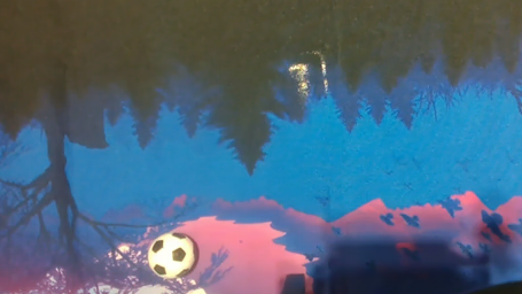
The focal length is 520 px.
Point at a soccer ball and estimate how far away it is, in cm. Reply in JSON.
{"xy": [172, 250], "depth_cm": 39.7}
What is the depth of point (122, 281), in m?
0.429
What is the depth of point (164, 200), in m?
0.428
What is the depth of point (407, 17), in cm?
42.3
